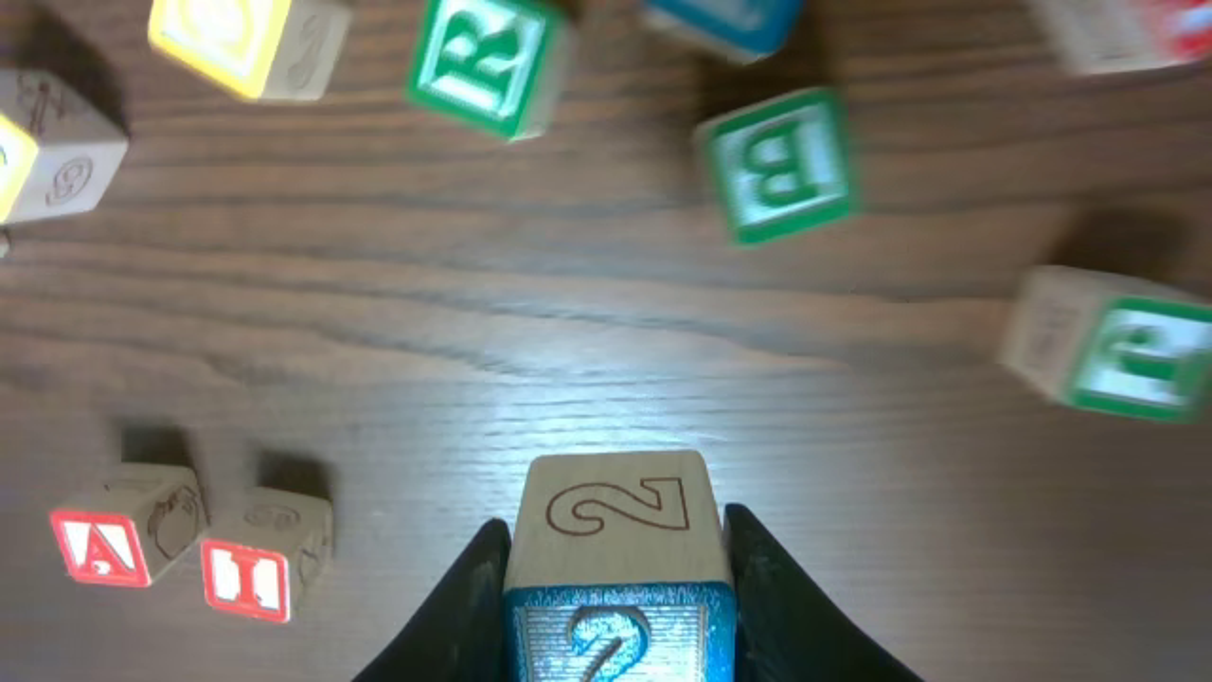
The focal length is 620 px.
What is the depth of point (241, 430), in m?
0.220
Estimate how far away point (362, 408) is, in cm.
21.2
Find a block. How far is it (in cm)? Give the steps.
Location: (620, 603)
Opposite edges: (508, 567), (728, 567)
Span in pixels = 728 - 508 = 220 px
Real span ≈ 2.8 cm
Distance from the camera = focal length × real span / span in pixels = 620 × 2.8 / 220 = 7.9 cm
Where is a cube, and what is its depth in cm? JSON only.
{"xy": [258, 44], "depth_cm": 14.4}
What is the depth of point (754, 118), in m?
0.140
